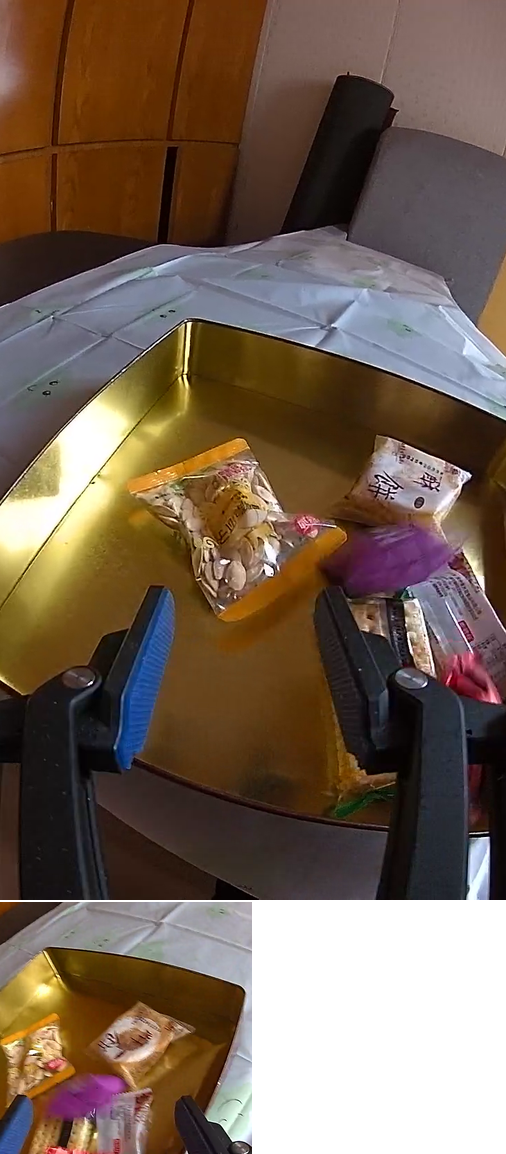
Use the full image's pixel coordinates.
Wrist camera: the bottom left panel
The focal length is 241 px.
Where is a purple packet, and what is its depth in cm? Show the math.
Location: (85, 1093)
Endpoints: (46, 1113), (119, 1077)
Size in the image = sqrt((119 - 46)^2 + (1113 - 1077)^2) = 81 px
Physical size ≈ 7.2 cm
Depth = focal length * physical size / size in the image = 241 * 7.2 / 81 = 21.4 cm
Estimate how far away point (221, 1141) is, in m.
0.074
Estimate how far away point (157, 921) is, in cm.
37.5
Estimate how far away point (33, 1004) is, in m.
0.337
